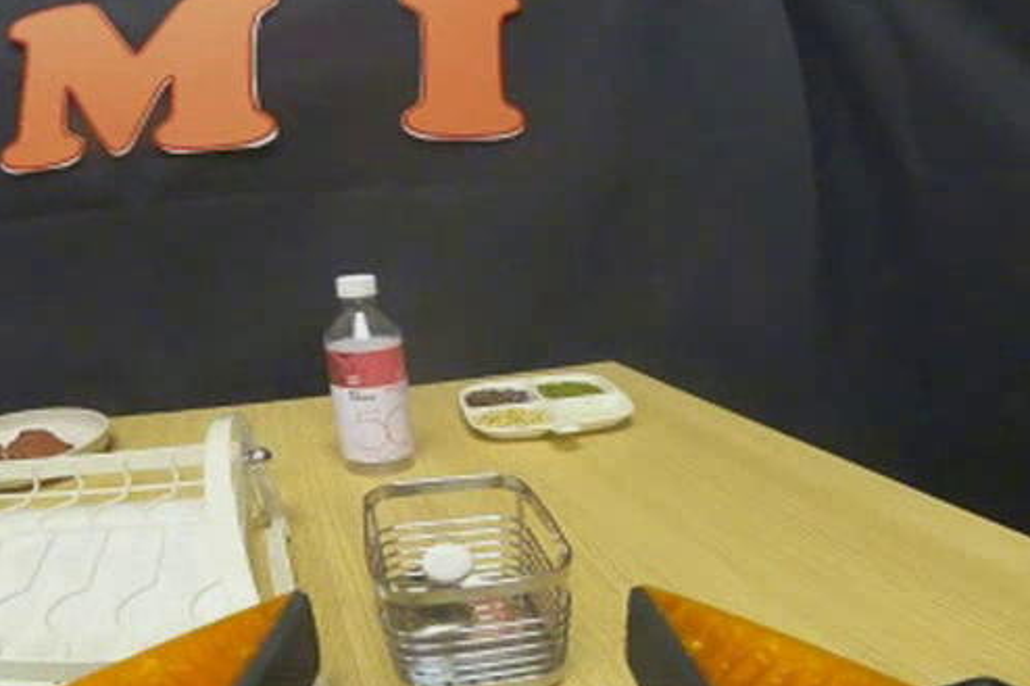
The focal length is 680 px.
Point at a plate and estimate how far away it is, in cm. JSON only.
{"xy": [566, 401], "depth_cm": 66.1}
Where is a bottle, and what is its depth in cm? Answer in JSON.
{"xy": [361, 345], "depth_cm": 52.4}
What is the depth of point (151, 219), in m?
0.71
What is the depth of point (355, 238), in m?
0.78
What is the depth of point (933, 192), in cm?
68.5
